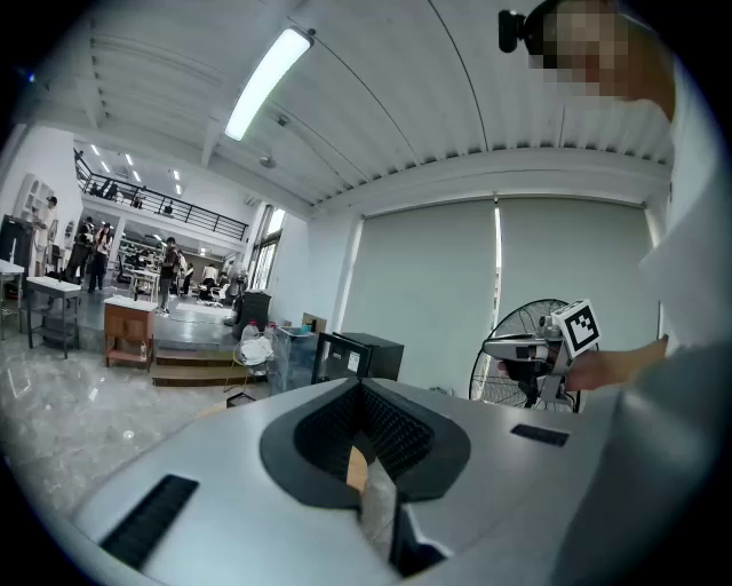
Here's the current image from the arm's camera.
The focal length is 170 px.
Is pixel (391, 214) nearer to the camera than pixel (428, 147), or the other way round?
Answer: pixel (428, 147)
how far apart pixel (453, 197) and pixel (477, 220)
(in meters)
Answer: 0.37
Quick one: depth of pixel (477, 220) in meters?
Answer: 1.49
I want to know how far pixel (361, 213) is from pixel (243, 339). (in meters)
Answer: 2.58
Pixel (293, 288) or pixel (243, 339), farther from camera?
Answer: pixel (293, 288)
Distance from pixel (293, 288) to pixel (391, 214) in meters?
Answer: 2.11
